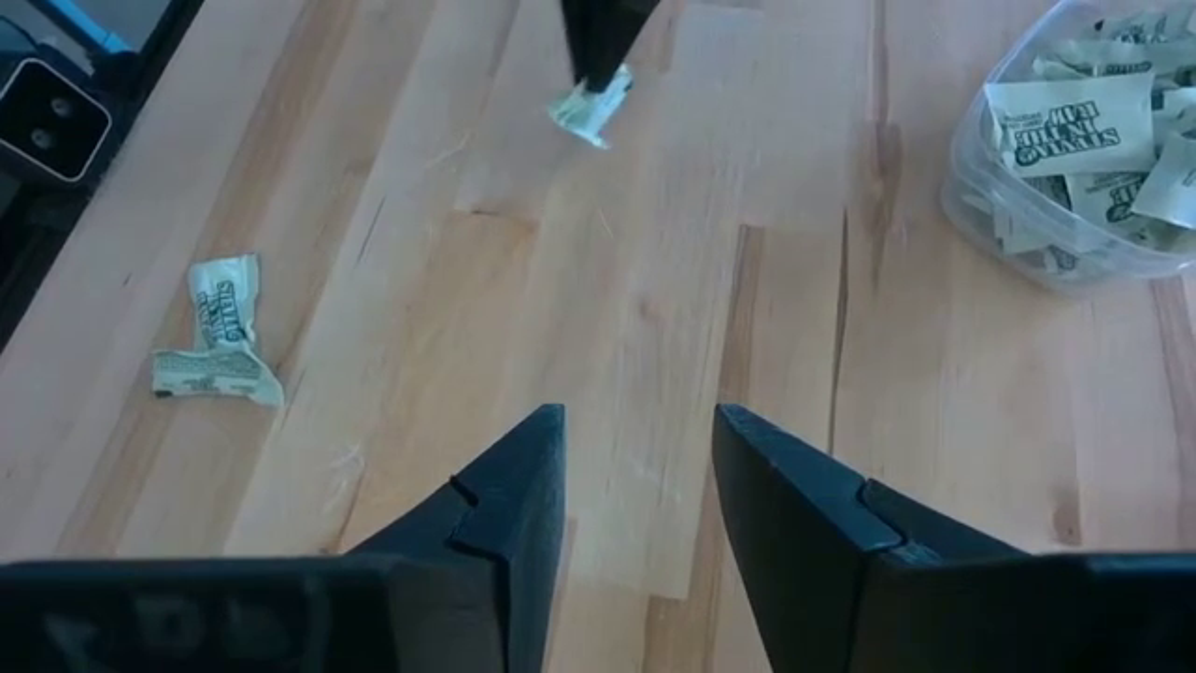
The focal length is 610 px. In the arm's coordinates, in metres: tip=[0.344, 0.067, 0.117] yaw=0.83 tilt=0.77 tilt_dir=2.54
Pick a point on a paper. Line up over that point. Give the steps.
Paper: pixel (1073, 124)
Where the gripper would land: (669, 517)
Offset right in the picture ≈ 0.146 m
Offset up in the picture ≈ 0.122 m
Picture right, in the arm's axes = (cos(yaw), sin(yaw)) = (cos(0.83), sin(0.83)) = (0.675, 0.738)
Picture up, in the arm's axes = (-sin(yaw), cos(yaw)) = (-0.738, 0.675)
Move = offset right * picture right + offset up * picture up = 0.146 * (0.675, 0.738) + 0.122 * (-0.738, 0.675) = (0.009, 0.190) m
Target = tip + move = (0.344, 0.067) + (0.009, 0.190) = (0.353, 0.257) m
Length of the move = sqrt(0.009^2 + 0.190^2) = 0.190 m
Lined up to begin with (within 0.02 m)? 0.190 >= 0.02, so no
